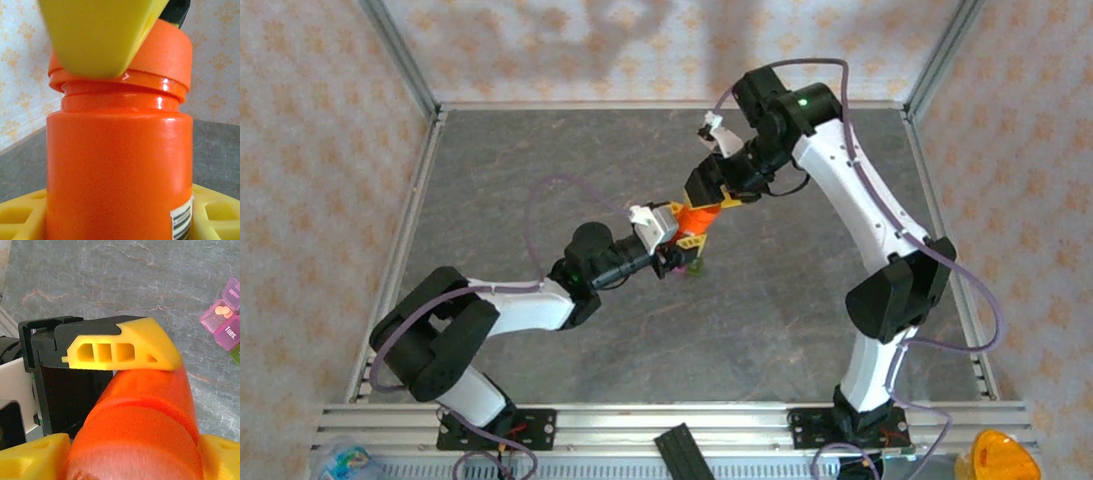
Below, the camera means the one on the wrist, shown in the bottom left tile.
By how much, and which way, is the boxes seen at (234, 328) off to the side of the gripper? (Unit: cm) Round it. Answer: right by 12 centimeters
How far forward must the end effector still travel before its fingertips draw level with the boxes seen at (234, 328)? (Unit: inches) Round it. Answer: 8 inches
